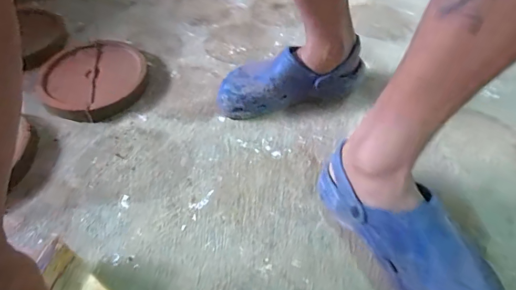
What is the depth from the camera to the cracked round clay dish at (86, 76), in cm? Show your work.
Opposite edges: (37, 82), (147, 82)
True size across the view ≈ 20.5 cm
Size in the image = 147 - 37 = 110 px
Focal length ≈ 360 px
Distance = focal length × true size / size in the image = 360 × 20.5 / 110 = 67.1 cm
